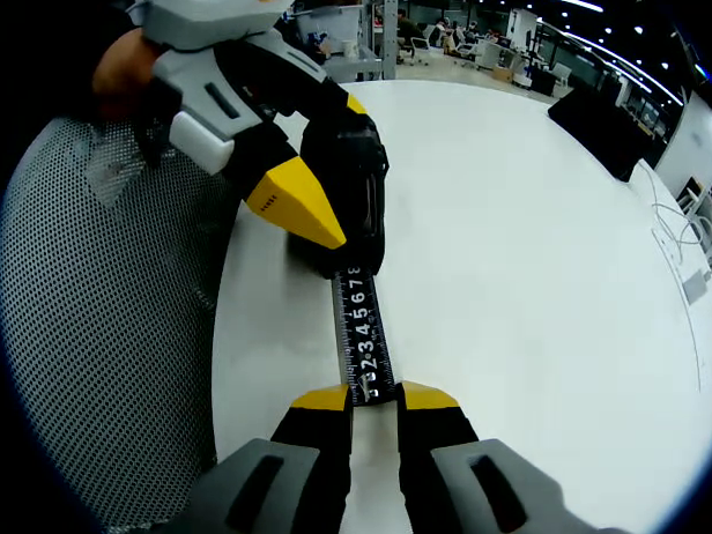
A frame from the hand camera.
Which one is farther, camera-wise: the point at pixel (349, 183) or the spot at pixel (254, 227)?

The spot at pixel (254, 227) is farther.

please estimate depth for the spot at pixel (509, 194)

About 19.6 cm from the camera.

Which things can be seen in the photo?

Two grippers with yellow tips, a black strip with white numbers, a black object, a white table, grey mesh, a white cable, office chairs and ceiling lights.

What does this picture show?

Gripper jaws with yellow tips are at the end of a black ruler-like strip with white numbers on a white table, while another yellow-tipped gripper is near a black object at the strip's other end, with an office in the background.

